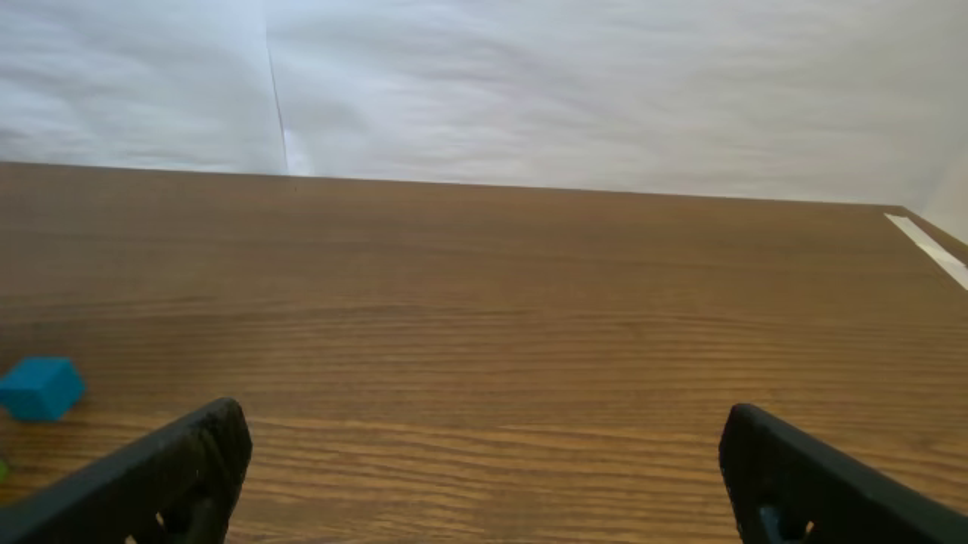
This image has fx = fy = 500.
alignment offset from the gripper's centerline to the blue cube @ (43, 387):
26.1 cm left; 12.1 cm down
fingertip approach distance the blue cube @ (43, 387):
14.6 cm
